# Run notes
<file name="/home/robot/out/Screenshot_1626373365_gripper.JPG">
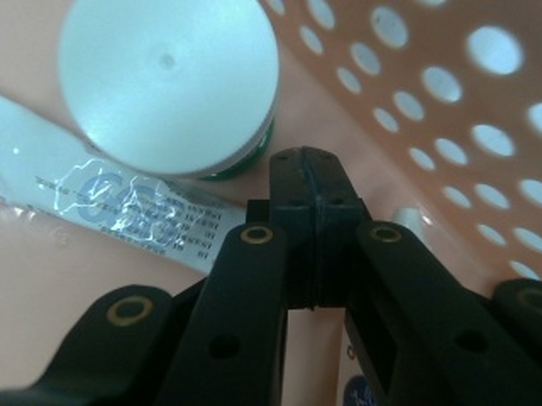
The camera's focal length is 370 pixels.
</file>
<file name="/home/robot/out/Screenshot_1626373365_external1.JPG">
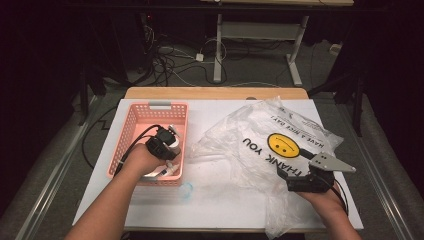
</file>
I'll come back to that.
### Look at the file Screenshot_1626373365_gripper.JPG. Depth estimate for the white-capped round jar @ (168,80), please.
About 66 mm from the camera.

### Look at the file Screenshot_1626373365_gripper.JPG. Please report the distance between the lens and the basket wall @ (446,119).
Looks like 77 mm.

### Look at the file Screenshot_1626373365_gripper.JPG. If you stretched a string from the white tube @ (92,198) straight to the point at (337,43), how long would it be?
The distance is about 89 mm.

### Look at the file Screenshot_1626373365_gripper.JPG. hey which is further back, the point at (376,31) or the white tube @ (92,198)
That would be the white tube @ (92,198).

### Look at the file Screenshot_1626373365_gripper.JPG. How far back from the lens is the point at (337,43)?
It's roughly 90 mm from the lens.

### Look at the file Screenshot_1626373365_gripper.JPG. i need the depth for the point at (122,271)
It's roughly 123 mm from the lens.

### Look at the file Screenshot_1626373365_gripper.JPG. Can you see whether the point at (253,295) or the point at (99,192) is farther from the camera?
That's the point at (99,192).

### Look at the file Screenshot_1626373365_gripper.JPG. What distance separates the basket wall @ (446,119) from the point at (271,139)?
~57 mm

